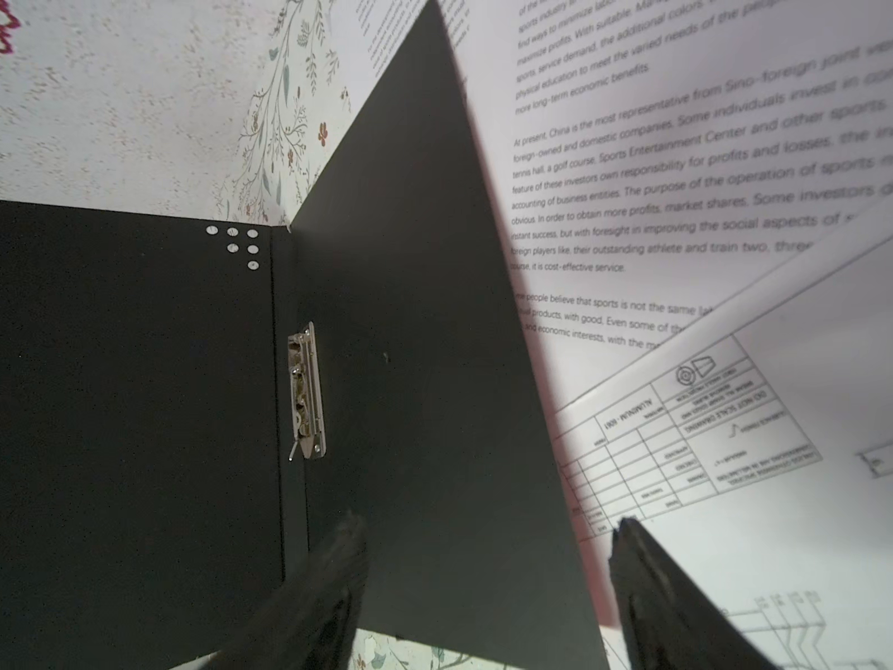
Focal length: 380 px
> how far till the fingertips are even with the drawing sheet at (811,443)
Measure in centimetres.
1.8 cm
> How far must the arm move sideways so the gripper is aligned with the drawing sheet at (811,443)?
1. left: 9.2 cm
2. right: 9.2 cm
2
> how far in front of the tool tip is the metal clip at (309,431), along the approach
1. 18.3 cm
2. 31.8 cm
1
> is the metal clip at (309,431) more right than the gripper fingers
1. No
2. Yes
1
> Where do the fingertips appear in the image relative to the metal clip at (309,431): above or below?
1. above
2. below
2
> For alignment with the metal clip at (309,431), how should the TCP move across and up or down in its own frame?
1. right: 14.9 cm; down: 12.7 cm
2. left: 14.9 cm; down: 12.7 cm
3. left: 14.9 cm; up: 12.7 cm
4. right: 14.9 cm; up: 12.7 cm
2
